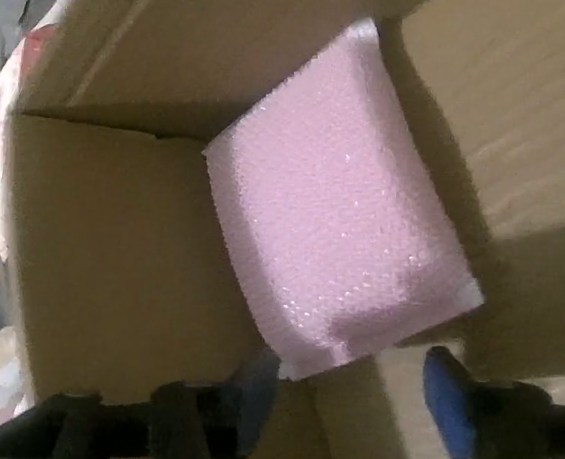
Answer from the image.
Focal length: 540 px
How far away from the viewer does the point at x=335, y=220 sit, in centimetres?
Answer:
approx. 16.9 centimetres
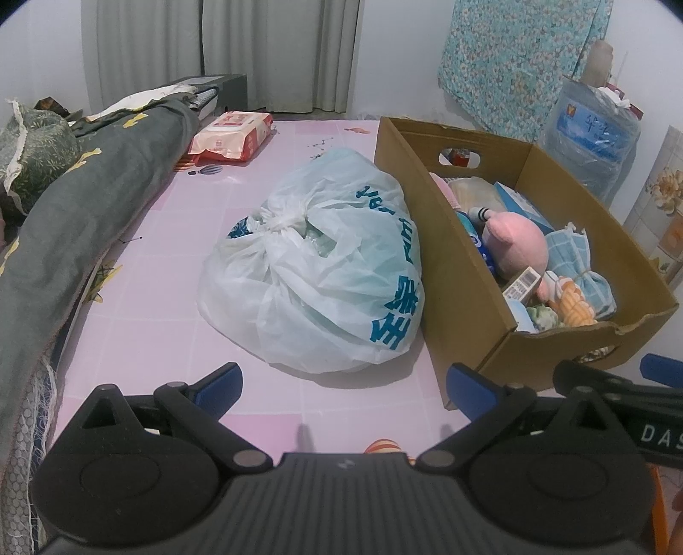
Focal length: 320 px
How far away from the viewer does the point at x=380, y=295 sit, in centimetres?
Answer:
approx. 23.2 centimetres
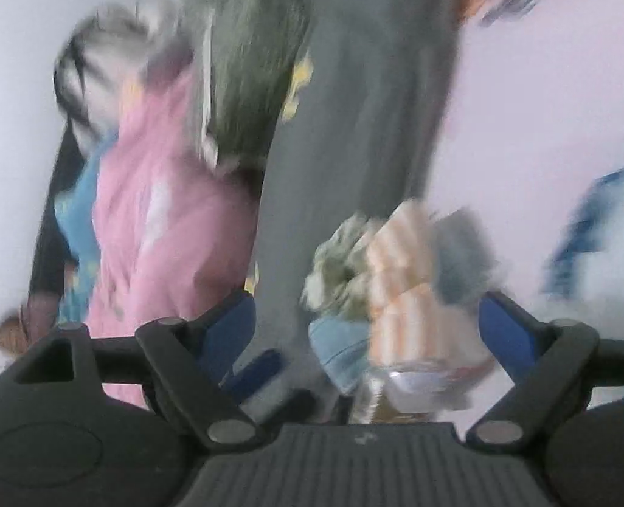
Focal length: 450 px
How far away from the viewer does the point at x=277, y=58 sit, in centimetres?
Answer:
approx. 56.9 centimetres
